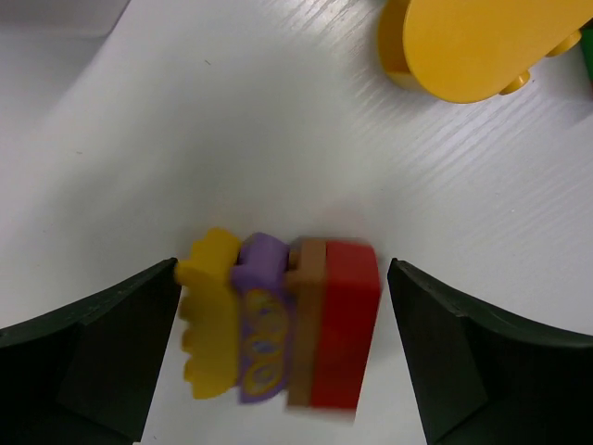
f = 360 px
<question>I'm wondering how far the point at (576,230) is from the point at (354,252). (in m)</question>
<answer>0.101 m.</answer>
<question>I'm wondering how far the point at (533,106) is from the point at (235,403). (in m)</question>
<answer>0.191 m.</answer>
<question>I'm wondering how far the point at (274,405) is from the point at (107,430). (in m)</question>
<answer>0.112 m.</answer>
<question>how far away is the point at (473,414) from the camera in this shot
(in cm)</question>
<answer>7.9 cm.</answer>
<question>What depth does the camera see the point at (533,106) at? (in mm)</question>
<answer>133 mm.</answer>
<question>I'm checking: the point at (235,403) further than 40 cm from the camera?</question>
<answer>No.</answer>
